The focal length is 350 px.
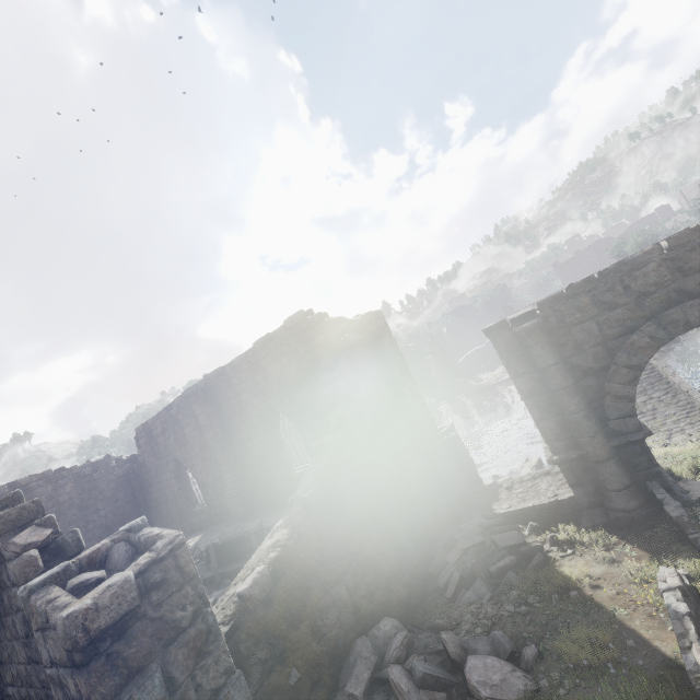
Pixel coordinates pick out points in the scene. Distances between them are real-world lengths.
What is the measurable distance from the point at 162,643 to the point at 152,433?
18822 millimetres

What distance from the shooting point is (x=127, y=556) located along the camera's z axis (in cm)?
491

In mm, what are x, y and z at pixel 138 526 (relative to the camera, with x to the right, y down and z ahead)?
(-3118, 2602, 5156)

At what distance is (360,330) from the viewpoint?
40.9 ft

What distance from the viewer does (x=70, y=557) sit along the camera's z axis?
18.0 feet

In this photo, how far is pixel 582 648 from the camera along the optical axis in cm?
546

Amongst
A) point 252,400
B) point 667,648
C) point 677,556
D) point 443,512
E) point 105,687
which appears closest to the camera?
point 105,687

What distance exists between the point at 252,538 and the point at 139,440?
14932 millimetres

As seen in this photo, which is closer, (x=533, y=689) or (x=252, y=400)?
(x=533, y=689)

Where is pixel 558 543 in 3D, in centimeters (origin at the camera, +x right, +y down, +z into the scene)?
(510, 472, 856)

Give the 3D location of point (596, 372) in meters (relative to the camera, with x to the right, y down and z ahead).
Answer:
(5.98, 0.54, 8.48)

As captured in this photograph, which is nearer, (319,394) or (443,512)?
(319,394)

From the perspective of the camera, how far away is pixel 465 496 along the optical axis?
12.2 m

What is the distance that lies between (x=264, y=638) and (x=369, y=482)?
4.20 m

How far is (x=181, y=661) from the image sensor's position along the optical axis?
4.18 metres

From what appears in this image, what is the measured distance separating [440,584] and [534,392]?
17.5 ft

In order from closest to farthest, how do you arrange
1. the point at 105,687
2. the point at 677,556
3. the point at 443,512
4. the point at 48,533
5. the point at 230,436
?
the point at 105,687 < the point at 48,533 < the point at 677,556 < the point at 443,512 < the point at 230,436

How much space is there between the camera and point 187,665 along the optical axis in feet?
13.8

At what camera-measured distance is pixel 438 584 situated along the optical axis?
8547 mm

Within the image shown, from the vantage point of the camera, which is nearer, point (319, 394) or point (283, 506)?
point (319, 394)

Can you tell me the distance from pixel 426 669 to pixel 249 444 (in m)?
12.6

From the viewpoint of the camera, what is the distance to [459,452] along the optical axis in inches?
548

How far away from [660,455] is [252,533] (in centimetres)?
1405
